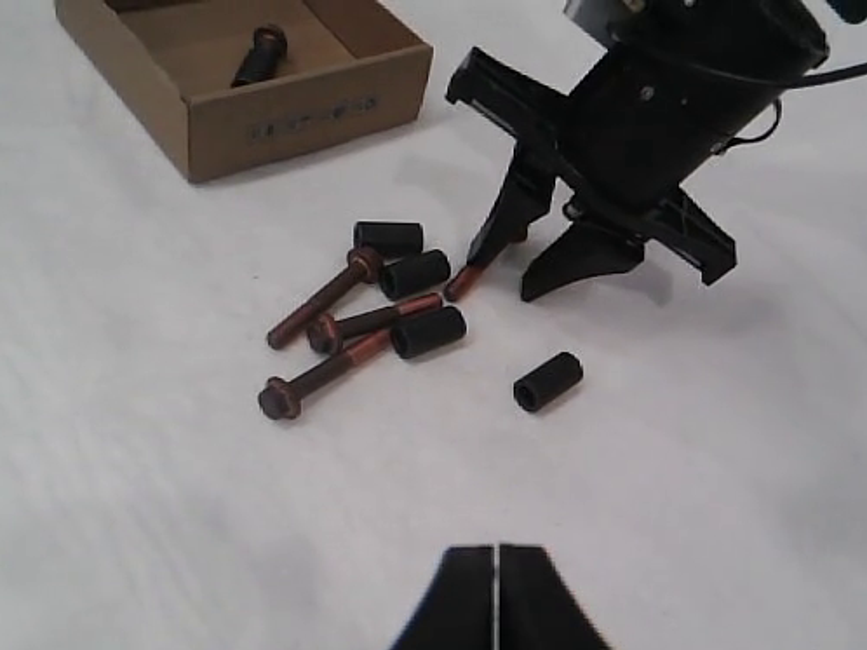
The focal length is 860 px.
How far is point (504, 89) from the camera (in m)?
0.368
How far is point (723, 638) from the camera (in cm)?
36.3
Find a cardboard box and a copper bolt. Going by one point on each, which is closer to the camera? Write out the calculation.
Cardboard box: at (352, 77), depth ≈ 43.7 cm
Copper bolt: at (282, 396), depth ≈ 35.9 cm
Compare the depths: 35.9 < 43.7
Answer: copper bolt
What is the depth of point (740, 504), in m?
0.404
